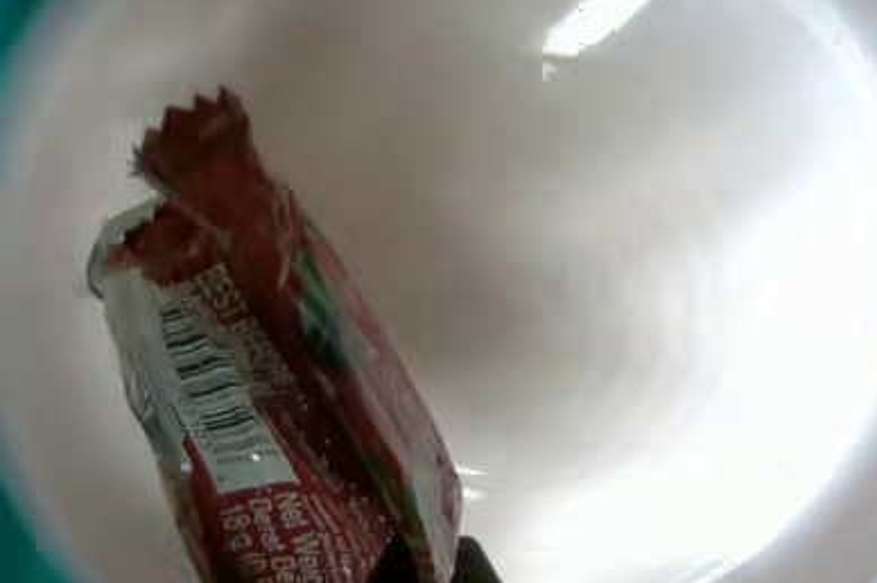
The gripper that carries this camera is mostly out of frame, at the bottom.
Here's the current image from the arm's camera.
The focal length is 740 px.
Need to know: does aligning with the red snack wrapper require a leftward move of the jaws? yes
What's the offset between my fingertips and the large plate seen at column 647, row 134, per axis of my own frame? right 41mm, up 41mm, forward 68mm
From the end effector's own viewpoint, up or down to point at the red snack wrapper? up
